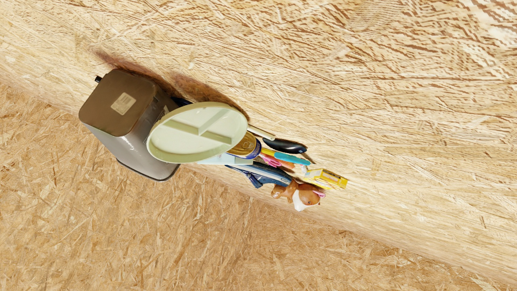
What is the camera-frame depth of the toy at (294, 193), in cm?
142.5
